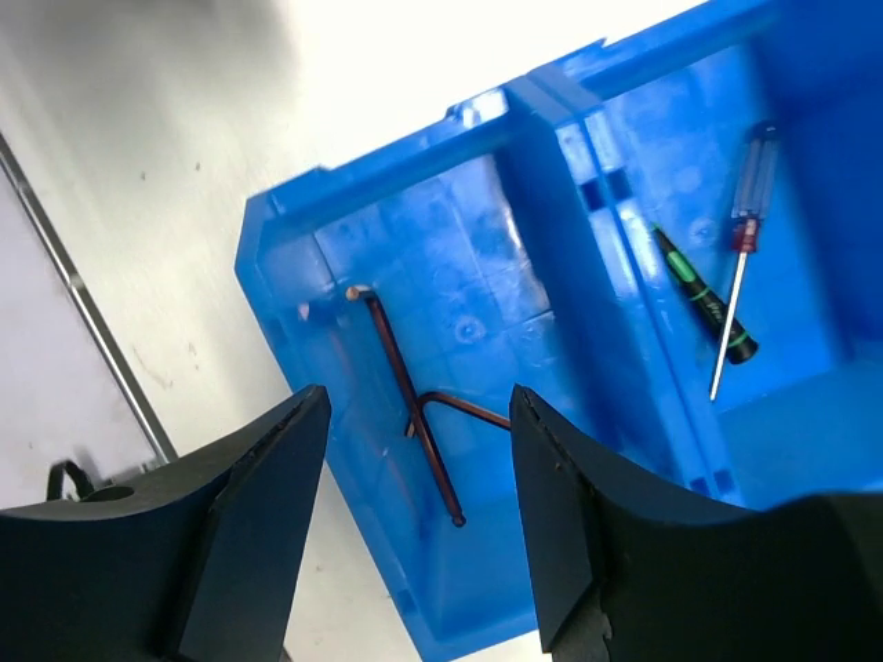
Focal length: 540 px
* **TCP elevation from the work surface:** 18.8 centimeters
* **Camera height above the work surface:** 33.3 centimeters
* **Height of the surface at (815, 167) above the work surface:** 2.0 centimeters
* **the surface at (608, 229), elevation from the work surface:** 11.1 centimeters
